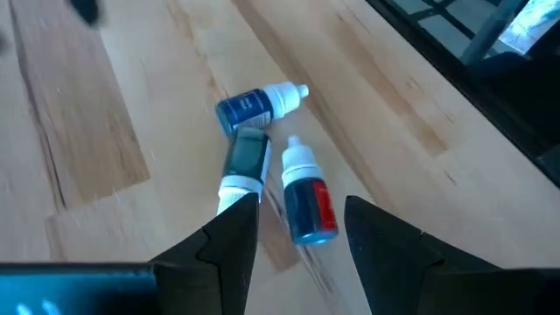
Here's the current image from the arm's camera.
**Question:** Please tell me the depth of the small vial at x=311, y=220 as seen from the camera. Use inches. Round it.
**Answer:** 4 inches

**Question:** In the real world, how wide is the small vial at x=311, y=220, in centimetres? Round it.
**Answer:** 2 centimetres

